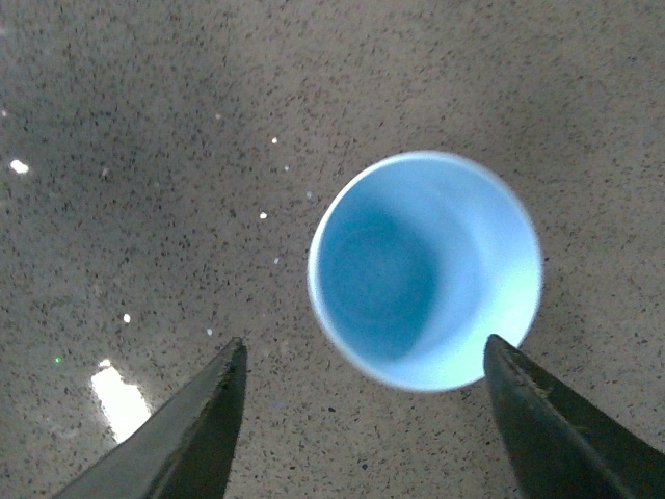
**Question:** How far does point (647, 140) lie from the point of view of this shot? Answer in a sentence.
**Answer:** It's roughly 25.1cm from the lens.

**Question:** Distance of point (248, 33) relative to the cup near (425, 271)? Tell me briefly.
**Answer:** Estimated: 16.4cm.

**Question:** Checking: how far is the cup near (425, 271) from my camera right now? Tell me briefly.
**Answer:** 22.8cm.

**Question:** I'd like the distance from the camera to point (270, 111). Answer in a sentence.
**Answer:** I'd estimate 22.7cm.

**Question:** depth of point (62, 353)
Tell me briefly.
**Answer:** Close to 21.1cm.

**Question:** How far is point (270, 111) to point (647, 140)? Answer in a sentence.
**Answer:** My estimate is 22.8cm.

